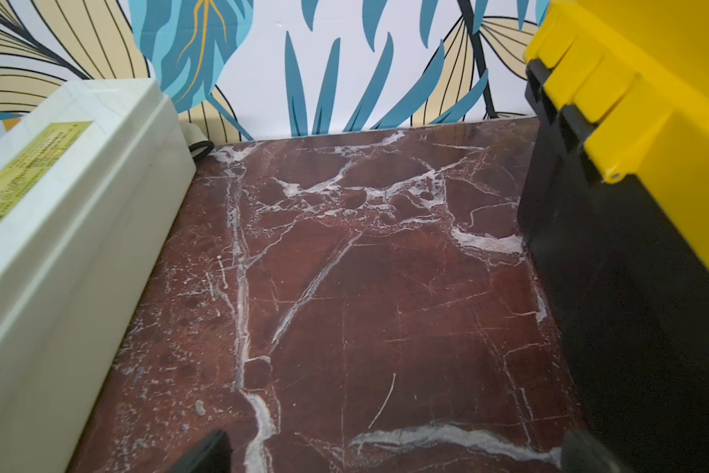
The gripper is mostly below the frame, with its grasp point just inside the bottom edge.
How far does the toolbox at (700, 166) sit from the gripper fingertips? In centimetres, please. -> 11.7 cm.
